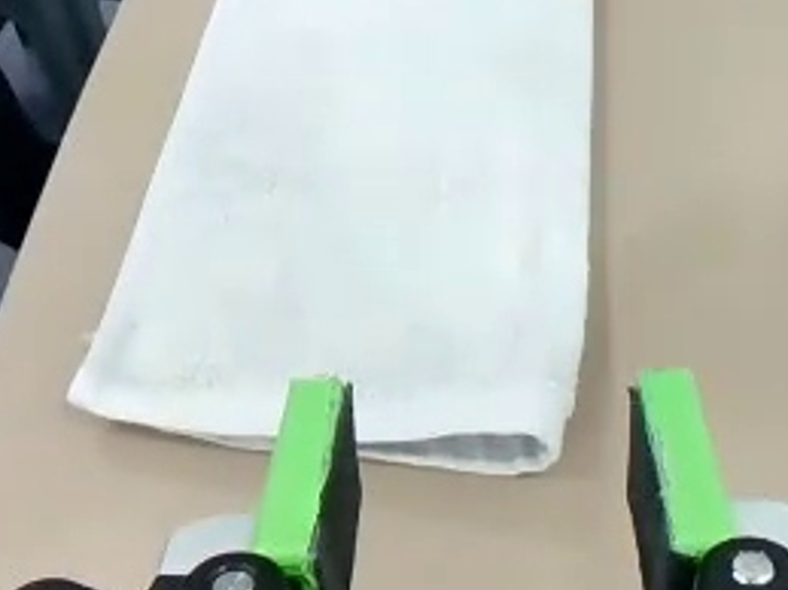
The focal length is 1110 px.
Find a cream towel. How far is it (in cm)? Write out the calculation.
Position in the image: (384, 150)
Edges: (167, 131), (587, 178)
Apparent span = √((587 − 167)² + (178 − 131)²) = 423 px
Physical span ≈ 19.0 cm
Depth = focal length × physical span ÷ apparent span = 1110 × 19.0 ÷ 423 = 49.9 cm
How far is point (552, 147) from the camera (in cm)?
48.8
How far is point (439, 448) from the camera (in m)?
0.40
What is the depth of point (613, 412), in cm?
40.7
